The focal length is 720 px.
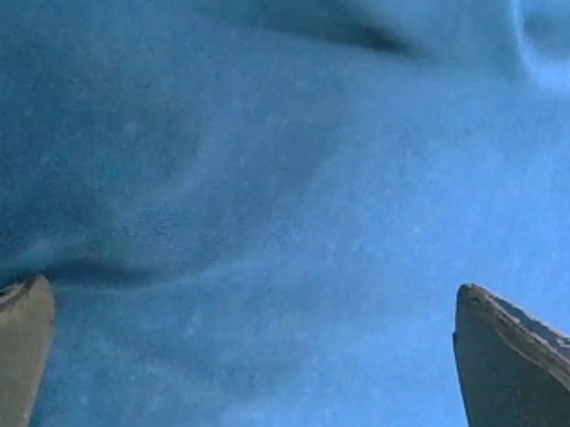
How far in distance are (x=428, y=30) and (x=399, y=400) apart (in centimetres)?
12.1

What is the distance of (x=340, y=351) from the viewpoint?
211 mm

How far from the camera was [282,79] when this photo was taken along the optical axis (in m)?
0.171

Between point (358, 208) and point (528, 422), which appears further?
point (358, 208)

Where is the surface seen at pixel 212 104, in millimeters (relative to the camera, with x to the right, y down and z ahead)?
(-16, -24, 160)

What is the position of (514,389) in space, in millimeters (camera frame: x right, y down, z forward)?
(35, 27, 111)

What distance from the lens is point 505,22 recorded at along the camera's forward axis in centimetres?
19.7

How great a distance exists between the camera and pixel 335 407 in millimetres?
219

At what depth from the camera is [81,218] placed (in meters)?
0.149

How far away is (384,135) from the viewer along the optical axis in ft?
0.638

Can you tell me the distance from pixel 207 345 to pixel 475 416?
7.4 cm

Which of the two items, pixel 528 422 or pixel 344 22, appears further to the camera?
pixel 344 22

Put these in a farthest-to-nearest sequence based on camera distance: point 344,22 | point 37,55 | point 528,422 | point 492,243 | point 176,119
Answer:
point 492,243 > point 344,22 > point 176,119 > point 37,55 > point 528,422

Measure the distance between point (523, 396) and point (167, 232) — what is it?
0.282 feet

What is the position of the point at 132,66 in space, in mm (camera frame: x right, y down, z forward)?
(-31, -30, 146)

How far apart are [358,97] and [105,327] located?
0.085 metres

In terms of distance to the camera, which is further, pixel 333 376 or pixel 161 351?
pixel 333 376

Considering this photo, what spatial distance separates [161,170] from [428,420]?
14.8 centimetres

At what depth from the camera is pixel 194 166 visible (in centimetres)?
16.1

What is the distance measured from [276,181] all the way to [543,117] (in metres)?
0.110

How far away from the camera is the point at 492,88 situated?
21.5 cm

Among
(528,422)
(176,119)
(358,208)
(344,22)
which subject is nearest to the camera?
(528,422)

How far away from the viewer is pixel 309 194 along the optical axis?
18.5 cm
